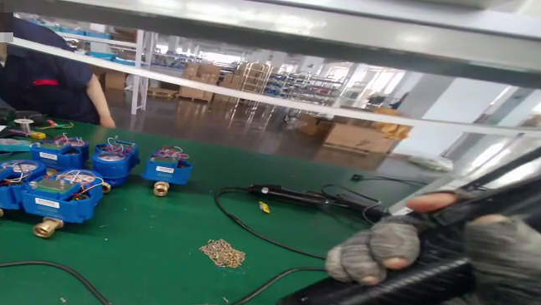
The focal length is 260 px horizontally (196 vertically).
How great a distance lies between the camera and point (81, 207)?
0.34 metres

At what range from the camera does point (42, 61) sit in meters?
0.89

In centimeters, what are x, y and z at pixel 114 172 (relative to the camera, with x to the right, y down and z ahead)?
(-34.9, 5.0, 51.7)

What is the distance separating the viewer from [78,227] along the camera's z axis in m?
0.38

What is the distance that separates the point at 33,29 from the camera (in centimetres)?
87.0

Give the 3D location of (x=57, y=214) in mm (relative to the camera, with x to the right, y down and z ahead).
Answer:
(-341, 126, 324)

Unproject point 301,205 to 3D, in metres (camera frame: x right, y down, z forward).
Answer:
(0.079, 0.187, 0.729)

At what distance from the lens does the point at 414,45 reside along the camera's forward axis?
38.2 centimetres

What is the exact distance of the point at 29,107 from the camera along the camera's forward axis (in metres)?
0.96

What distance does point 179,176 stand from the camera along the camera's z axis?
0.60 meters

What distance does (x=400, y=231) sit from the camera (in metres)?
0.16

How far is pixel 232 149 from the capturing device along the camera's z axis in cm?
204.9
